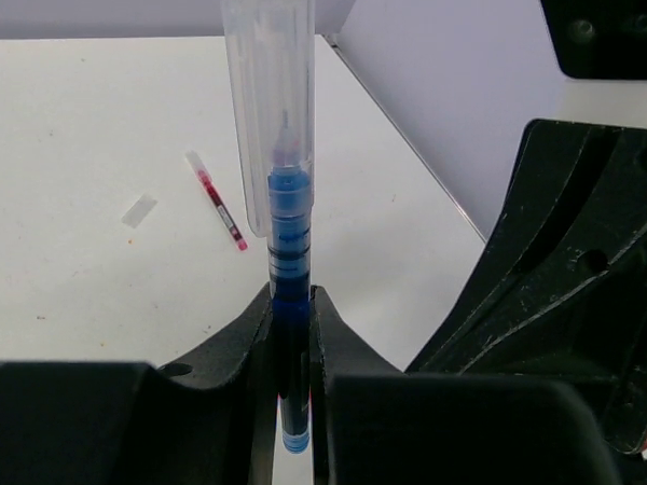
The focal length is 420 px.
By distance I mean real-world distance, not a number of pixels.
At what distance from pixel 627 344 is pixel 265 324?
0.362ft

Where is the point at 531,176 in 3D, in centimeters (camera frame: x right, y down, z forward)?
(7.0, -2.2, 14.3)

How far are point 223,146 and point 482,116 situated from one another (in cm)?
43.4

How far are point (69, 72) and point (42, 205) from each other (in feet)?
0.636

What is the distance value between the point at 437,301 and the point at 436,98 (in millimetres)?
380

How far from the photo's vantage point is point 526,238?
136mm

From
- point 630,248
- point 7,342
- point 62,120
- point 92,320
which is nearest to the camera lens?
point 630,248

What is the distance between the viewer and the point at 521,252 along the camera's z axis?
0.134 meters

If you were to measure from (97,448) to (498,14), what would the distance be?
0.763 metres

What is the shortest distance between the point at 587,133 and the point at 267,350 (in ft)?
0.389

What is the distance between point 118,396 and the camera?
3.2 cm

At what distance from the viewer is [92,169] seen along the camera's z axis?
17.62 inches

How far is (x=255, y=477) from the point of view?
0.082 m

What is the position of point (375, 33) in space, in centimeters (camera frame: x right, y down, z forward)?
(9.9, -39.5, 79.8)

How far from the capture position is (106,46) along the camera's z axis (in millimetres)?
542

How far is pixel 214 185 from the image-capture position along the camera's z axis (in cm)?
51.0

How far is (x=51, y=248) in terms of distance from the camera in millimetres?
388

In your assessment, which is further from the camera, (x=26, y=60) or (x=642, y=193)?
(x=26, y=60)

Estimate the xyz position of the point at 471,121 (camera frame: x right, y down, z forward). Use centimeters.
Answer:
(25.3, -20.7, 72.3)

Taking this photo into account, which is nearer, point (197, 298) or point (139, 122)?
point (197, 298)

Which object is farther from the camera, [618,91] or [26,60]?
[26,60]

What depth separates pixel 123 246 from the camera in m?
0.421

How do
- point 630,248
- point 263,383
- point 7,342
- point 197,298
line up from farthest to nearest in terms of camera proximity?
point 197,298
point 7,342
point 630,248
point 263,383
